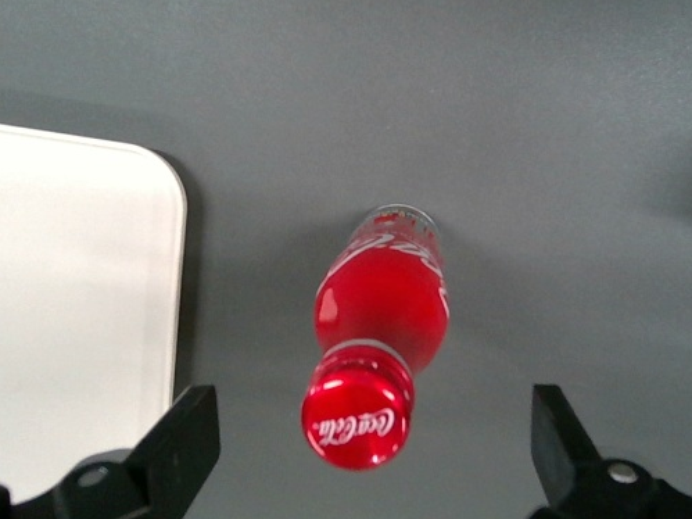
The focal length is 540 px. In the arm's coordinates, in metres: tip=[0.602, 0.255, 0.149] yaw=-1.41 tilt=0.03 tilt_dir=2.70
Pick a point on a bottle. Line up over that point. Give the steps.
Bottle: at (383, 304)
Where the gripper would land: (369, 395)
Error right in the image ≈ 0.003 m
Error up in the image ≈ 0.019 m
Image right, in the arm's axes = (cos(yaw), sin(yaw)) = (cos(-1.41), sin(-1.41)) = (0.160, -0.987)
Image up, in the arm's axes = (-sin(yaw), cos(yaw)) = (0.987, 0.160)
Move = error right · image right + error up · image up = 0.003 · (0.160, -0.987) + 0.019 · (0.987, 0.160) = (0.019, 0.000) m
Target = tip + move = (0.602, 0.255) + (0.019, 0.000) = (0.621, 0.255) m
Distance to move = √(0.019² + 0.000²) = 0.019 m
Lined up before moving (within 0.02 m)? 0.019 < 0.02, so yes
